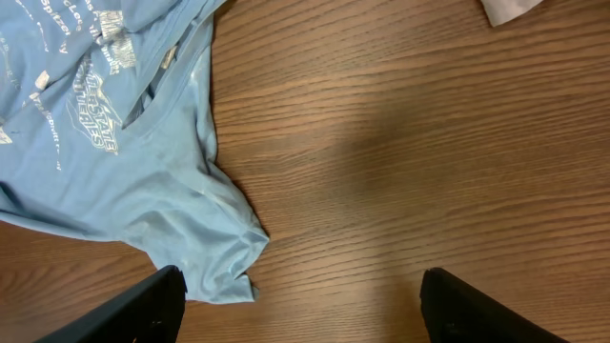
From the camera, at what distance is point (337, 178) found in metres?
0.336

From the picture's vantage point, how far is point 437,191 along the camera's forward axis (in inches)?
12.68

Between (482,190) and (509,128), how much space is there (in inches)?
2.58

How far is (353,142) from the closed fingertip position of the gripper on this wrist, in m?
0.244

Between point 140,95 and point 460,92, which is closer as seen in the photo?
point 460,92

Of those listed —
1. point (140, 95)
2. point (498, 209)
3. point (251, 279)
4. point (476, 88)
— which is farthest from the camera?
point (251, 279)

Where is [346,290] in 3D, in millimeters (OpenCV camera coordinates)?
(53, 143, 368)

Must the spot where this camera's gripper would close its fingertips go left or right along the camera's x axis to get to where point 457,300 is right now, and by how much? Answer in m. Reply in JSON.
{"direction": "right", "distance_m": 0.038}

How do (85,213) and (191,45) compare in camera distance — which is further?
(85,213)

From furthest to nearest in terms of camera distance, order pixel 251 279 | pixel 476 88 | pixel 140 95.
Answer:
pixel 251 279
pixel 140 95
pixel 476 88

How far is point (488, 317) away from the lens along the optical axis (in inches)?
2.47

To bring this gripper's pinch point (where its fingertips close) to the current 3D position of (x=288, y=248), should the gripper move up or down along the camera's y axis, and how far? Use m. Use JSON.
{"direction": "down", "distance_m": 0.058}

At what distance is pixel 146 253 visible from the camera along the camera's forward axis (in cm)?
40.3

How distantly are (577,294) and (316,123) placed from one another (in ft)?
1.082

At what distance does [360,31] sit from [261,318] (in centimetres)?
35.8

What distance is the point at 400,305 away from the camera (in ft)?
1.187

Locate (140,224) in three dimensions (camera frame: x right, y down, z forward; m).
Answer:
(-0.205, 0.069, 0.391)

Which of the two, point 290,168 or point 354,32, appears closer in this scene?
point 354,32

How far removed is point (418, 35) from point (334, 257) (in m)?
0.250

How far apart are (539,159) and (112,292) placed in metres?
0.545

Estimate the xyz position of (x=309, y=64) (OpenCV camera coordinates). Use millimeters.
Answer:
(7, -107, 312)

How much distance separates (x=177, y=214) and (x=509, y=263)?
381mm

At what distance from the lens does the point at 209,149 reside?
35.0 cm

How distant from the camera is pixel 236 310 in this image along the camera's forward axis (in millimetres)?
402

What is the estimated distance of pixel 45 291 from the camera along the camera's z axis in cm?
44.9

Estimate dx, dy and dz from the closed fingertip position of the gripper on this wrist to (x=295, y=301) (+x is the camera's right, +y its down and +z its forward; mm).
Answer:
(-8, 129, 289)

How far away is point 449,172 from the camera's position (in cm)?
31.6
